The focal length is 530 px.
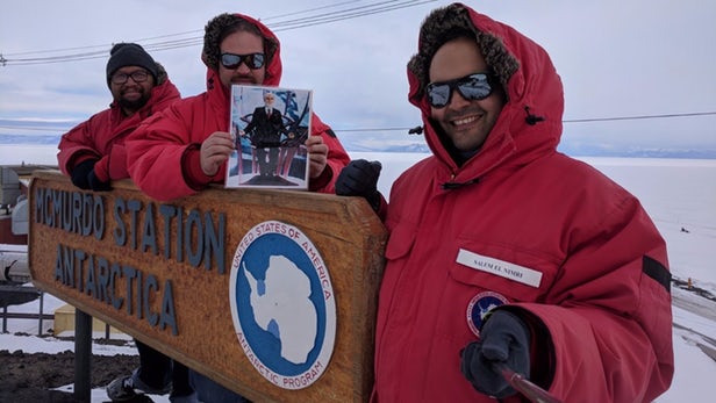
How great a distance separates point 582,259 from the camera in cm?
125

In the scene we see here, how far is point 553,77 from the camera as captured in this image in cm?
150

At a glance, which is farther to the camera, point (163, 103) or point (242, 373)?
point (163, 103)

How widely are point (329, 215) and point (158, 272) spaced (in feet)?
4.08

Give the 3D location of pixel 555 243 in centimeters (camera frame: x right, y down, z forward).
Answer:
(48, 10, 129)

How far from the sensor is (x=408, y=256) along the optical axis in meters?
1.57

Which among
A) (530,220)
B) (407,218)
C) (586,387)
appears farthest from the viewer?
(407,218)

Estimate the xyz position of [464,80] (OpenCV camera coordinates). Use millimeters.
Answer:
(303, -345, 1520)

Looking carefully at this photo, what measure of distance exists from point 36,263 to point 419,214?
3283 millimetres

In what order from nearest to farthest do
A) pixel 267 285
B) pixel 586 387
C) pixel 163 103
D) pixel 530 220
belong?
pixel 586 387 → pixel 530 220 → pixel 267 285 → pixel 163 103

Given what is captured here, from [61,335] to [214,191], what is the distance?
9929 mm

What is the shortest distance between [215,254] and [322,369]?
0.72m

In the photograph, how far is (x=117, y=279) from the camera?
2.91 metres

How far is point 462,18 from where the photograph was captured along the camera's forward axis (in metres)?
1.55

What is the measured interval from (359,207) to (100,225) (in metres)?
1.98

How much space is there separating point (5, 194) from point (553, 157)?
62.6ft

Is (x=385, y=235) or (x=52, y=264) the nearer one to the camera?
(x=385, y=235)

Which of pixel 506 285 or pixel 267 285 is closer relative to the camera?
pixel 506 285

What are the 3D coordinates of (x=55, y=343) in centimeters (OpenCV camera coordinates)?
(-338, 158, 594)

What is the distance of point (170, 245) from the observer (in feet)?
8.16

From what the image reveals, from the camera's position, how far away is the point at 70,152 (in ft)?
9.88

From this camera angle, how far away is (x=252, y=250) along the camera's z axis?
2.04 m

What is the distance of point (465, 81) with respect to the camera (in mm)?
1518
